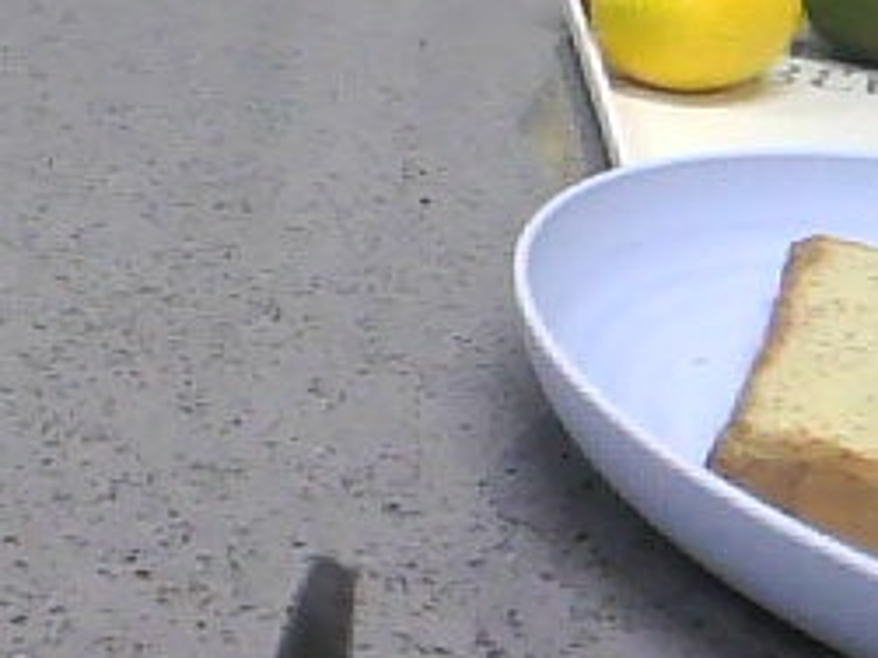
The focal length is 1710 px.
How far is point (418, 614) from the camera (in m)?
0.271
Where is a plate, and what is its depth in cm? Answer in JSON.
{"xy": [648, 264], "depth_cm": 37.9}
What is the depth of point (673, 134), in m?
0.518
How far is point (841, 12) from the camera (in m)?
0.599
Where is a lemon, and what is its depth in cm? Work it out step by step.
Pixel: (694, 1)
Opposite edges: (589, 0), (799, 0)
Span in the image = 799 − 589 = 210 px
True span ≈ 6.6 cm
Depth = focal length × true span / span in the image = 1710 × 6.6 / 210 = 53.7 cm
